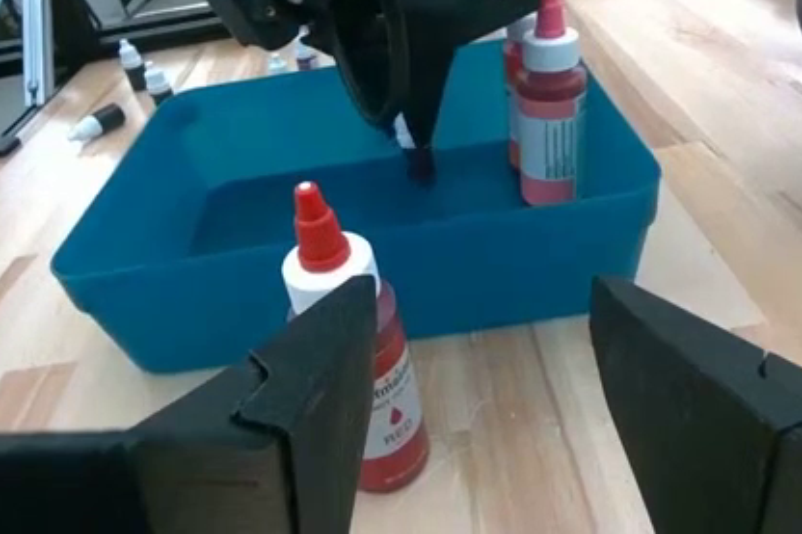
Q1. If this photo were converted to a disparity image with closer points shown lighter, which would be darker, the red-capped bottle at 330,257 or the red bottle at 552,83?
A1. The red bottle

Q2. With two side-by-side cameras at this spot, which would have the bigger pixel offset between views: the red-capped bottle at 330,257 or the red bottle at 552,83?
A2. The red-capped bottle

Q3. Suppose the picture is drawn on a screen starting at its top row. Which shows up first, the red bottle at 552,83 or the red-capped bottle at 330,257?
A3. The red bottle

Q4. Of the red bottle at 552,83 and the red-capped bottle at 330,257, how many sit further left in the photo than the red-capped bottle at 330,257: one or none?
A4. None

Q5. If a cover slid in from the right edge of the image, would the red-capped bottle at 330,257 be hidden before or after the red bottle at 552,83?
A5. After

